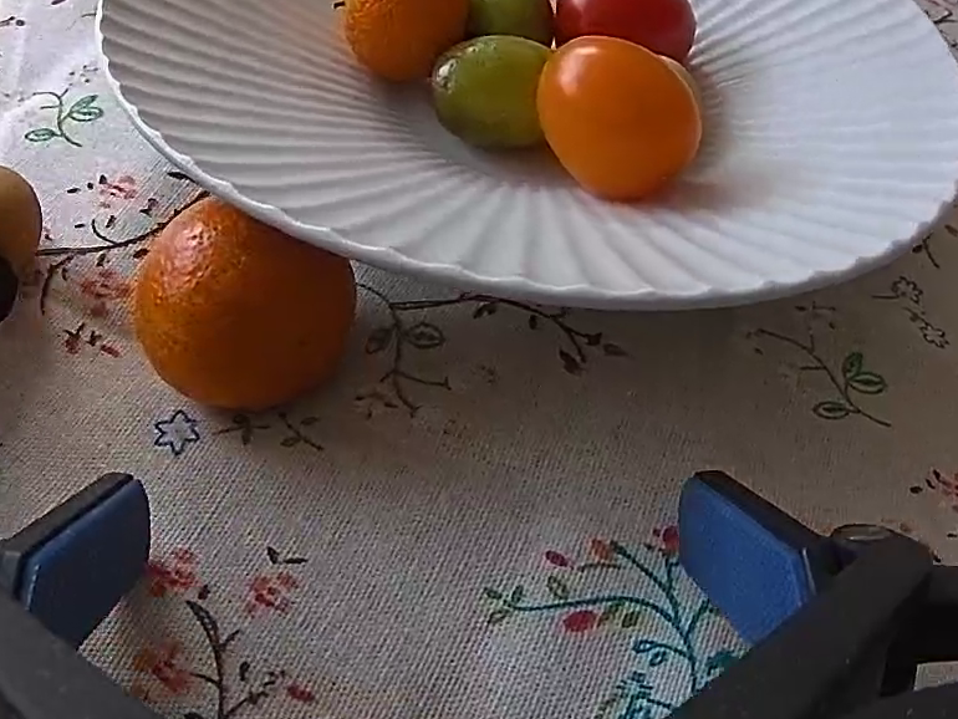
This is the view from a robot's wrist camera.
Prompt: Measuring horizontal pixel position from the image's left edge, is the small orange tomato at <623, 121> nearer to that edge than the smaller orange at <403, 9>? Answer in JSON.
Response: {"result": "no"}

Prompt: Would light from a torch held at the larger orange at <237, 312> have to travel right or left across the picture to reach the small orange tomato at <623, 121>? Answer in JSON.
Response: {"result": "right"}

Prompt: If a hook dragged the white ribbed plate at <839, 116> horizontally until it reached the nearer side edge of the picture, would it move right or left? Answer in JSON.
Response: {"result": "right"}

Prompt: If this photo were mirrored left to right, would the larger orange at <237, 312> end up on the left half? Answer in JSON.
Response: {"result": "no"}

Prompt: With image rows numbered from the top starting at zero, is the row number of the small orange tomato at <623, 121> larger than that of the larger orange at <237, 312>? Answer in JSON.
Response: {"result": "no"}

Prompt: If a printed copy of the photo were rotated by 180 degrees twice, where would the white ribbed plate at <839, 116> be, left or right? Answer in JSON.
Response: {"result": "right"}

